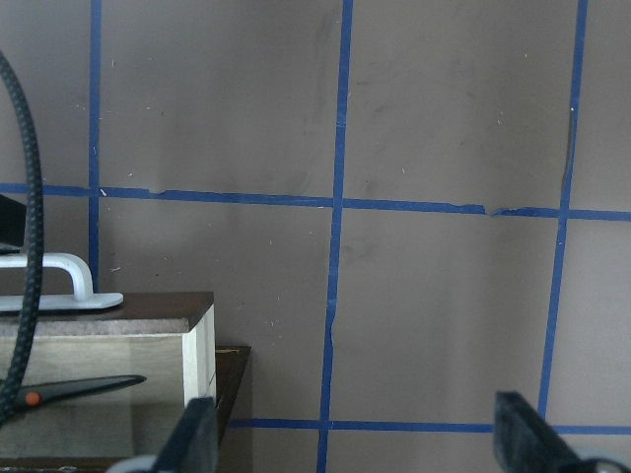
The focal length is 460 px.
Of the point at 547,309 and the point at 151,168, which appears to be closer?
the point at 151,168

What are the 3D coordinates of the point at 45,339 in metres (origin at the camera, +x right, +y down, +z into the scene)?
(-0.189, 0.071, 0.318)

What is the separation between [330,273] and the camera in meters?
0.474

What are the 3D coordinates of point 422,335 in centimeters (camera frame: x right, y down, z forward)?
(11.2, 10.3, 48.5)

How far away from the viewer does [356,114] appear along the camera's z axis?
45.8 centimetres

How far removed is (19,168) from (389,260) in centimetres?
38.2

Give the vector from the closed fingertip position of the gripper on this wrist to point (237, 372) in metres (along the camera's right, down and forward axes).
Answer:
(-0.084, 0.063, 0.251)

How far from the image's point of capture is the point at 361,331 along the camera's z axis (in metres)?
0.482

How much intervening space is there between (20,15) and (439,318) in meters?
0.513

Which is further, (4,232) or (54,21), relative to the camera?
(54,21)

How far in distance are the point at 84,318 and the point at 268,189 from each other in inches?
8.37

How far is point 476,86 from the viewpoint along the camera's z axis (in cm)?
45.9

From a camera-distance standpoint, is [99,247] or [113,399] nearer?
[113,399]

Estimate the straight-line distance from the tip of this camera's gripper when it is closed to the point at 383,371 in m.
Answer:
0.343

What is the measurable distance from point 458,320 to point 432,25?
0.302 m

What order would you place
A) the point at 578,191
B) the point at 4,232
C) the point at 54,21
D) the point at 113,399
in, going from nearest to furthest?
the point at 4,232 < the point at 113,399 < the point at 54,21 < the point at 578,191

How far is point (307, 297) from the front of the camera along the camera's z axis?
18.72 inches

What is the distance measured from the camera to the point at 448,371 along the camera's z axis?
0.490m

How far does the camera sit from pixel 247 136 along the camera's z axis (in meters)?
0.456

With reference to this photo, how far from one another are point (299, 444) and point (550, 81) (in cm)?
46.0

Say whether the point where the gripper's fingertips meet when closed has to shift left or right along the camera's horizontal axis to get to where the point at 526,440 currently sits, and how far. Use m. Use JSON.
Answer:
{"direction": "right", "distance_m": 0.044}

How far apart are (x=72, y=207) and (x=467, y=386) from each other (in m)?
0.451

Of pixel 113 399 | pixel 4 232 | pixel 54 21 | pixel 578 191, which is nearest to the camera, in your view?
pixel 4 232

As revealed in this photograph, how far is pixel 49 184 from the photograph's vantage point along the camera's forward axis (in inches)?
17.82

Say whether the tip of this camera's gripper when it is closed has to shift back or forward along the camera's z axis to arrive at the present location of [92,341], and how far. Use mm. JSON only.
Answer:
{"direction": "forward", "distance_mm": 162}

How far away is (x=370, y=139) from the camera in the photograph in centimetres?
46.1

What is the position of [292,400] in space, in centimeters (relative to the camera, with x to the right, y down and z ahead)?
(-2.6, 17.3, 48.7)
